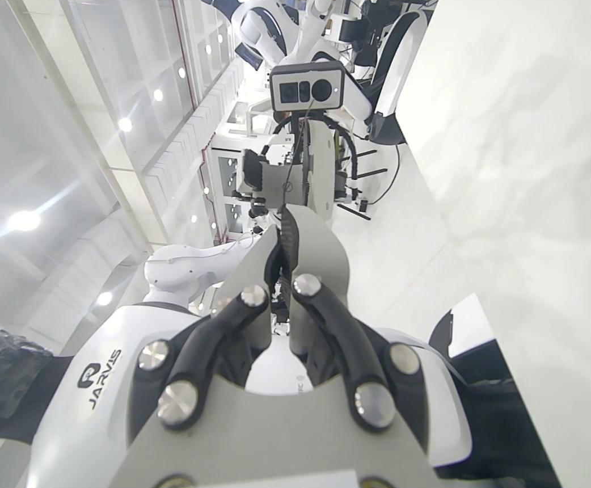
What's the camera depth reading for the point at (63, 151) (meters)? Answer in JSON.
Answer:
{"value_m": 3.38}
The point at (56, 309) vs the point at (566, 305), which is nearer the lens? Answer in JSON.
Answer:
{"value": "point at (566, 305)"}
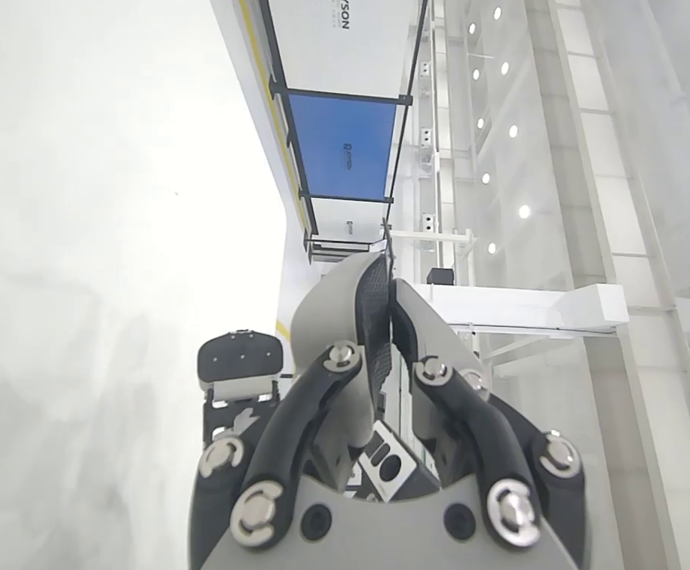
What's the camera depth reading for the point at (400, 192) (meters)? Answer in JSON.
Answer:
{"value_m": 5.09}
The point at (611, 378) vs the point at (201, 269), which is nearer the lens? Answer in JSON.
Answer:
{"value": "point at (201, 269)"}
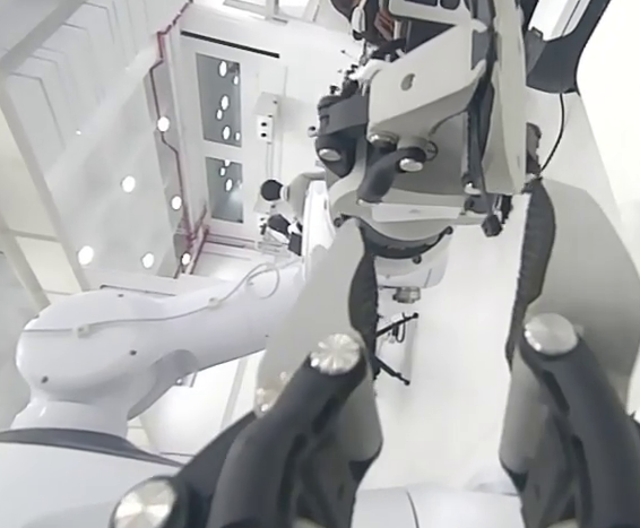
What's the camera depth reading for the point at (172, 178) (meters)? Answer in JSON.
Answer:
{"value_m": 6.32}
The point at (28, 527) vs the point at (77, 200), which is nearer the lens? Answer in JSON.
Answer:
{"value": "point at (28, 527)"}
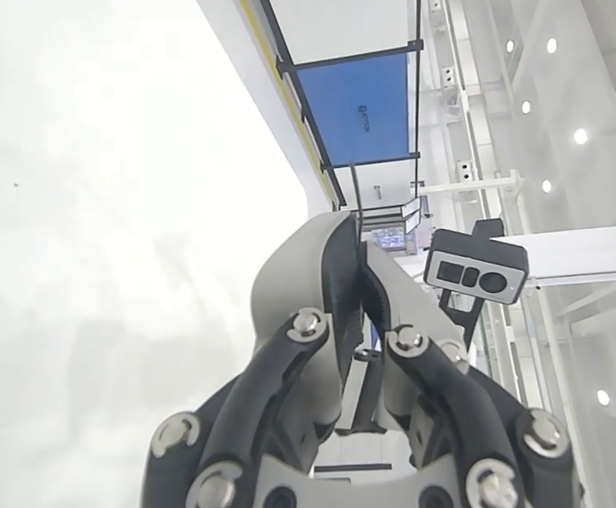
What's the camera depth reading for the point at (279, 62) (meters)? Answer in JSON.
Answer:
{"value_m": 2.41}
The point at (18, 150) vs the point at (225, 204), which is nearer the lens? Answer in JSON.
Answer:
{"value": "point at (18, 150)"}
